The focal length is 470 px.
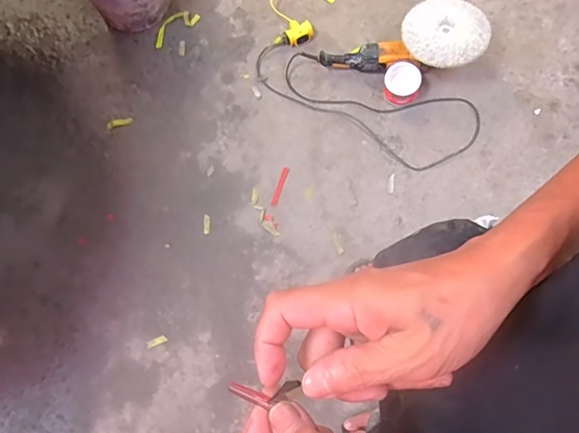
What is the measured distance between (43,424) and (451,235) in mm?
1219

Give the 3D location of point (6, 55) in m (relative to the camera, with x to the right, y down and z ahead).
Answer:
(-0.911, -0.517, 1.503)

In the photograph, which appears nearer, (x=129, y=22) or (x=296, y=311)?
(x=296, y=311)

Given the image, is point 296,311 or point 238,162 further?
point 238,162

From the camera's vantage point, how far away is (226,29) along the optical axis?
1.524 m

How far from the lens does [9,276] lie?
4.561 ft

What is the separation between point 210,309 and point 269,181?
1.365ft

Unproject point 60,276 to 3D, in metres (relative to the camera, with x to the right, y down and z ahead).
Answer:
(-0.686, 0.180, 1.402)

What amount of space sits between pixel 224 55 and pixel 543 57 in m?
1.000

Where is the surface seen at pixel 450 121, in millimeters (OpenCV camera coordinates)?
(487, -287, 1415)

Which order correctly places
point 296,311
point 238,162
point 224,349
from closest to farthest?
point 296,311 → point 224,349 → point 238,162

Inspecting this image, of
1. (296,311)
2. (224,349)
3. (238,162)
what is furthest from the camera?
(238,162)

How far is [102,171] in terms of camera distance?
4.723 feet

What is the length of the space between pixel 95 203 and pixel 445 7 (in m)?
1.181

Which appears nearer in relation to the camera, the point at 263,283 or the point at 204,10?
the point at 263,283

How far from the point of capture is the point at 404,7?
1.521 meters

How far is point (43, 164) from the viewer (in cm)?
145.4

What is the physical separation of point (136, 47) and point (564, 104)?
1352 millimetres

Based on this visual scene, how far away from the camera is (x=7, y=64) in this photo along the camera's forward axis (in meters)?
1.459

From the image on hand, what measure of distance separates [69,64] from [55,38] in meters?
0.138

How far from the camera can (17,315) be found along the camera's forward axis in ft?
4.507

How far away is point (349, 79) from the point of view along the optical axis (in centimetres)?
145.7

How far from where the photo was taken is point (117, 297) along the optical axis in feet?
4.482
